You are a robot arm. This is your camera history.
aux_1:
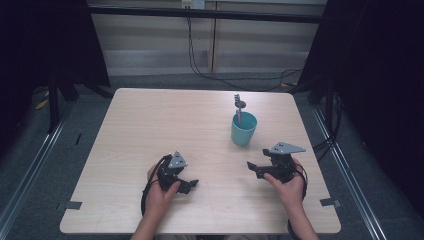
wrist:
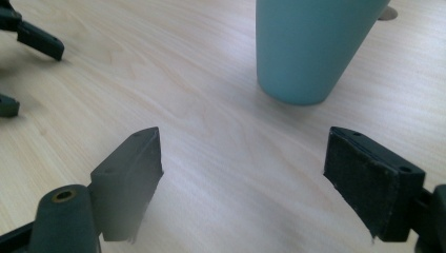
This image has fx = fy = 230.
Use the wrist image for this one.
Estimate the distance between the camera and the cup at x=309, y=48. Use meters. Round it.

About 0.15 m.

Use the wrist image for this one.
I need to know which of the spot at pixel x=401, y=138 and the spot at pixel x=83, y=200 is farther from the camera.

Probably the spot at pixel x=401, y=138.

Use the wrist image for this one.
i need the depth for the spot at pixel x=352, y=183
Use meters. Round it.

Somewhere near 0.08 m.

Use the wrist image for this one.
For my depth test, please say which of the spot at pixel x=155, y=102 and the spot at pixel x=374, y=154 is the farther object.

I'd go with the spot at pixel x=155, y=102.

